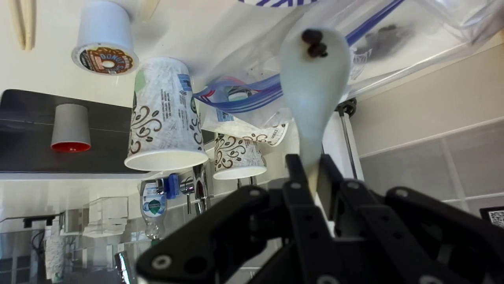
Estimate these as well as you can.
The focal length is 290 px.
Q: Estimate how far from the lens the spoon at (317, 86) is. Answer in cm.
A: ~15.0 cm
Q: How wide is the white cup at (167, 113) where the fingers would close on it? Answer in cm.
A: ~7.0 cm
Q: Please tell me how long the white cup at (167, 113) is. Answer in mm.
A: ~126 mm
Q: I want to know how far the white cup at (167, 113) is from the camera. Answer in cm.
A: ~30.0 cm
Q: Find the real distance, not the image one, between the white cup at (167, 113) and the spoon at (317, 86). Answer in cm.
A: ~19.4 cm
